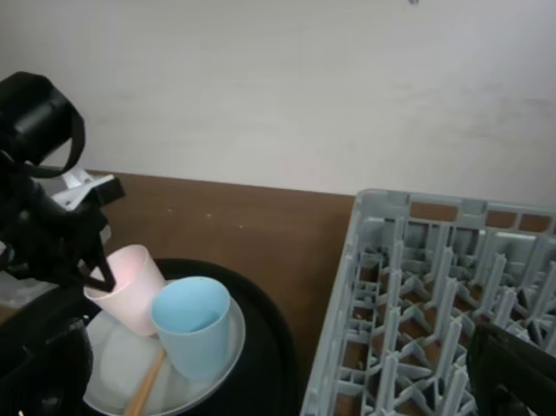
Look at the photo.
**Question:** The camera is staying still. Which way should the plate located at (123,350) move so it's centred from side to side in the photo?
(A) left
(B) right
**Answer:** (B) right

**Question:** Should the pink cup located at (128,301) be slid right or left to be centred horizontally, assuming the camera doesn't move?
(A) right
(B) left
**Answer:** (A) right

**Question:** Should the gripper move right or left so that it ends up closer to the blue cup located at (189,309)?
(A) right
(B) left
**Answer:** (B) left

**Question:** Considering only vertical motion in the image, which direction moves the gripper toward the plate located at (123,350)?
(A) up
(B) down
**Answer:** (B) down

